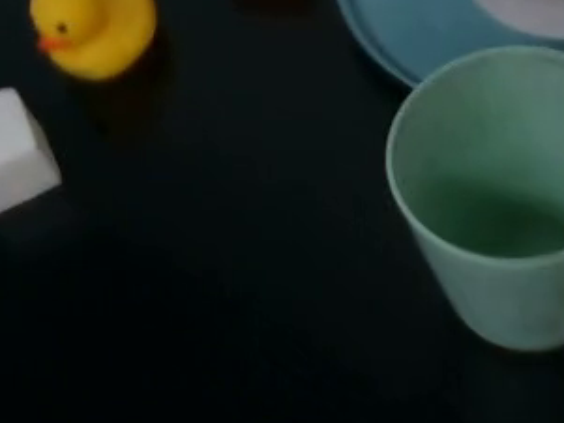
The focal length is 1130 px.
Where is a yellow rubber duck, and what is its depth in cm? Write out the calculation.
Location: (94, 21)
Edges: (37, 32), (156, 13)
Size in the image = √((156 - 37)² + (32 - 13)²) = 121 px
True size ≈ 5.0 cm
Distance from the camera = focal length · true size / size in the image = 1130 · 5.0 / 121 = 46.7 cm
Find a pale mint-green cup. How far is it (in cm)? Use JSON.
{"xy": [499, 227], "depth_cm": 41.8}
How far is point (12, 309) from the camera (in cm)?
42.9
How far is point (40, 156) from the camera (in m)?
0.448
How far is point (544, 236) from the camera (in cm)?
42.0
